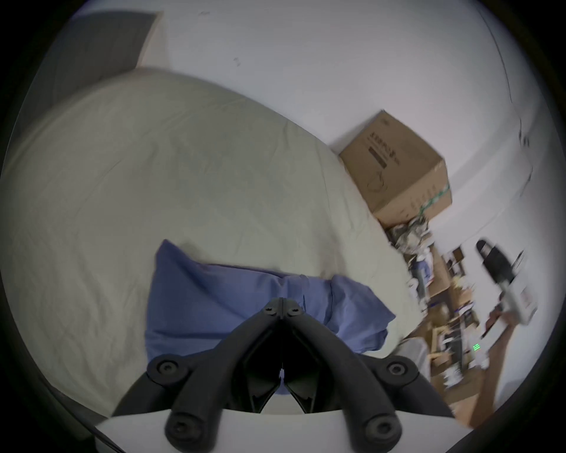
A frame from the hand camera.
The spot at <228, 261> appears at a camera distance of 22.1cm.
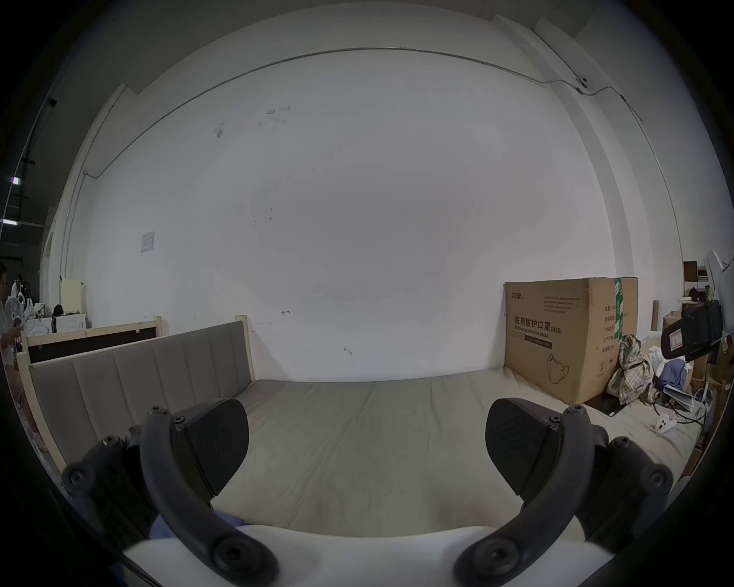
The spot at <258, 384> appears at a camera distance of 105.4cm.
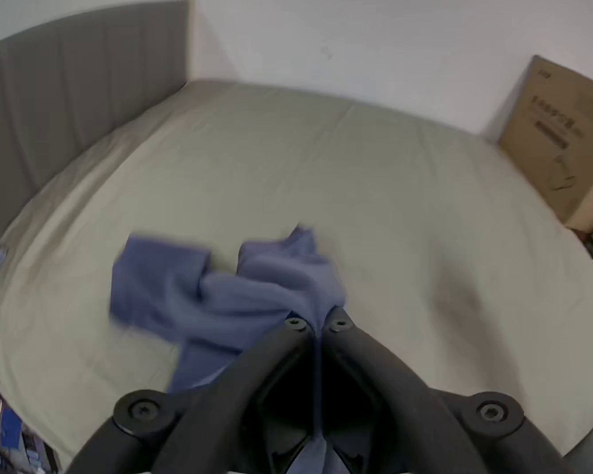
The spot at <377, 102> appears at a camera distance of 90.9cm.
